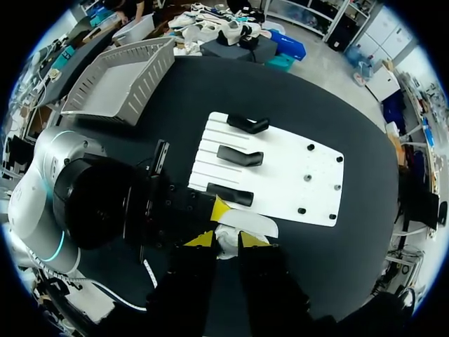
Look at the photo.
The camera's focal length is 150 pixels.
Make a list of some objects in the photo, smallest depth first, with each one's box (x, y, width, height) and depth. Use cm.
black plastic handle: [207, 183, 47, 23]; 20.9 cm
black plastic handle: [217, 145, 47, 22]; 22.0 cm
black plastic handle: [227, 114, 42, 20]; 23.1 cm
white plastic board: [189, 112, 155, 115]; 24.4 cm

